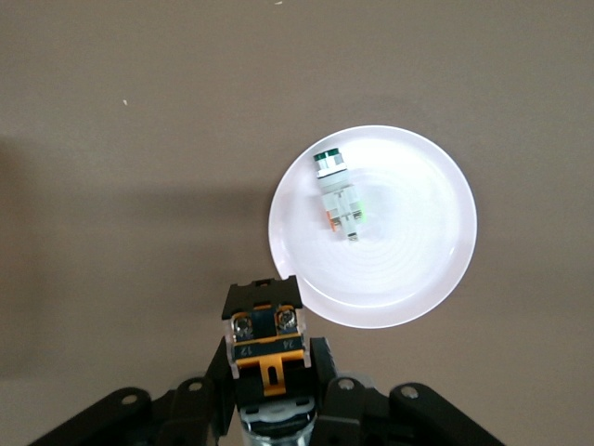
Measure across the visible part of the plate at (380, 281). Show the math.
Actual span ≈ 18.5 cm
Edges: (301, 154), (444, 297)
Span in pixels = √((444 - 301)² + (297 - 154)²) = 202 px
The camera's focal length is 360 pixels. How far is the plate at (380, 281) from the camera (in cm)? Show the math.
Distance from the camera = focal length × actual span / span in pixels = 360 × 18.5 / 202 = 33.0 cm
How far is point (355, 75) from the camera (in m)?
0.319
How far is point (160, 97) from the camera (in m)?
0.331
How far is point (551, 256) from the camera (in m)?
0.333
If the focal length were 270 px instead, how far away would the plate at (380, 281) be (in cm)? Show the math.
Distance from the camera = focal length × actual span / span in pixels = 270 × 18.5 / 202 = 24.7 cm
